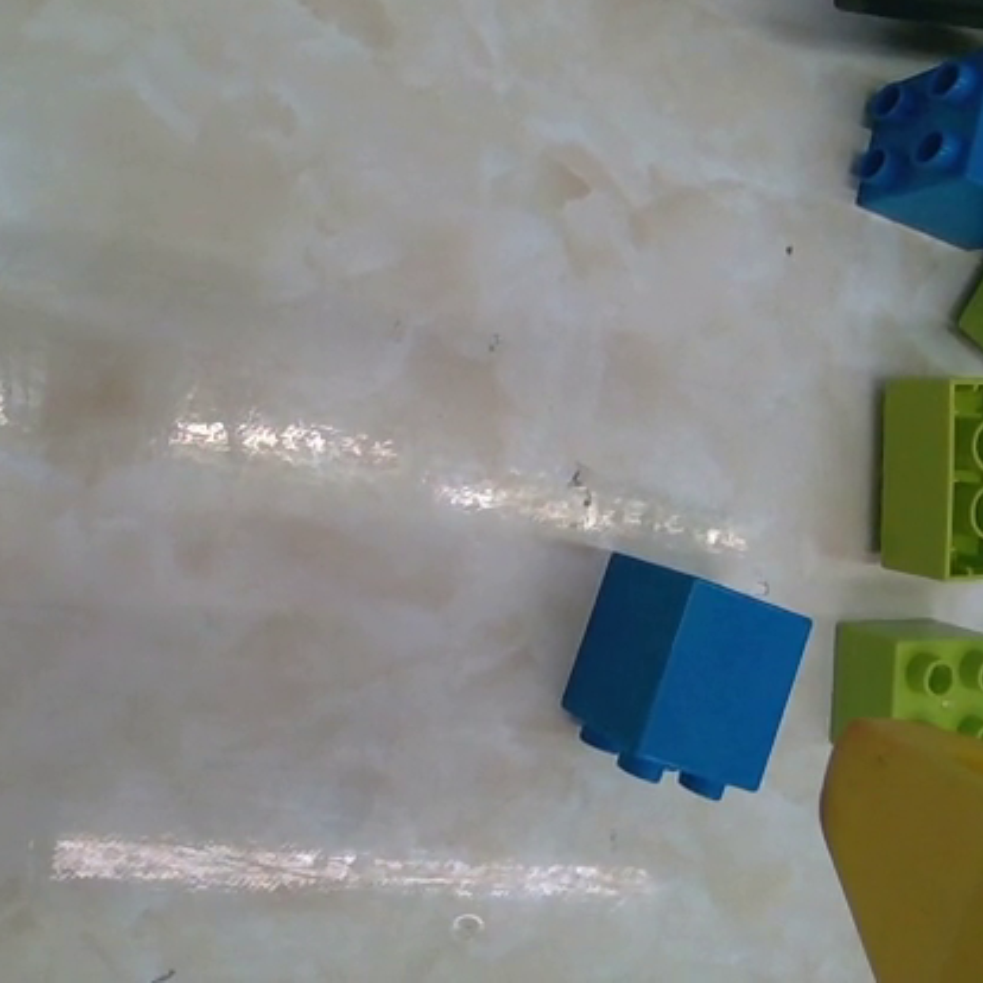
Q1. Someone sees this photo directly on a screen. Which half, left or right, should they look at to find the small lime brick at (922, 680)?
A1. right

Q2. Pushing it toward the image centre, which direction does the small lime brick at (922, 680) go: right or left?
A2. left

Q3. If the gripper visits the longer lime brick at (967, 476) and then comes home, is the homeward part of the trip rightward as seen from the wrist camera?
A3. no

